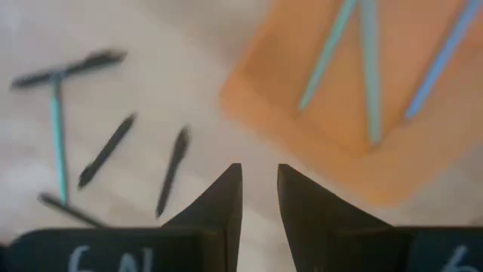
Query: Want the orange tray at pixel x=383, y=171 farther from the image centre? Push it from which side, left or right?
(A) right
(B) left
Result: B
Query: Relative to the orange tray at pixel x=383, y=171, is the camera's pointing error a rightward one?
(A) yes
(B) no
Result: B
